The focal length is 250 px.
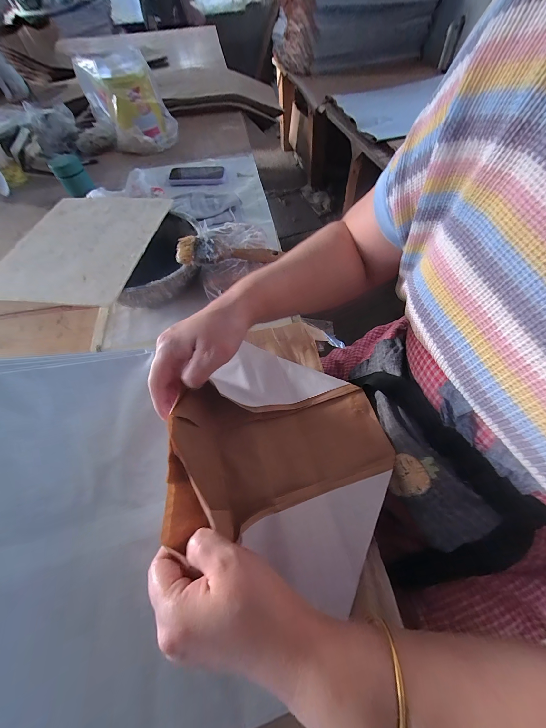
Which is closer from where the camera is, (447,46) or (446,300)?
(446,300)

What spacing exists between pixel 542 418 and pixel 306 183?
7.025 ft

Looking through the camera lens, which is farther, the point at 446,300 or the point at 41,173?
the point at 41,173

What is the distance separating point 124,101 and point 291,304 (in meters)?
0.899

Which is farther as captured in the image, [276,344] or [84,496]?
[276,344]

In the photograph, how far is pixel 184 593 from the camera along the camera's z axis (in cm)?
15.3

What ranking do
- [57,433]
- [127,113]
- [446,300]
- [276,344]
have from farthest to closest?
[127,113], [276,344], [57,433], [446,300]

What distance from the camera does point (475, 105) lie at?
16.5 cm

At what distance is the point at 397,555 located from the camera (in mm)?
325

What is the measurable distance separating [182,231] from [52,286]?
24.8 centimetres

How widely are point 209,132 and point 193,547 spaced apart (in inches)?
45.64

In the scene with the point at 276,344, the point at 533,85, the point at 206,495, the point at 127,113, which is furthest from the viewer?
the point at 127,113

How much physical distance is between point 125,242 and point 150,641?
0.508m

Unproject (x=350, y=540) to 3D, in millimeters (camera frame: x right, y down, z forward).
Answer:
(75, 170, 242)

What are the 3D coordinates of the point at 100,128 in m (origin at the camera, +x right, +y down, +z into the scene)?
(-0.574, -0.784, 0.837)

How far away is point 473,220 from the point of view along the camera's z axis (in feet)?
0.592

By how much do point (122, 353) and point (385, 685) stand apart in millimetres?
392

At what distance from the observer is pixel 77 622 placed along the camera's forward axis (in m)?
0.207

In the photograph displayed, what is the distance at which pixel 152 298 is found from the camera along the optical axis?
0.414m

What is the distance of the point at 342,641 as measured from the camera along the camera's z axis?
14.2 cm

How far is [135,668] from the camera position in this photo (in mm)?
197

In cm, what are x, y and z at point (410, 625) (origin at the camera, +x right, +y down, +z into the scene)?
(15.6, 29.7, 28.5)

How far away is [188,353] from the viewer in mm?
223
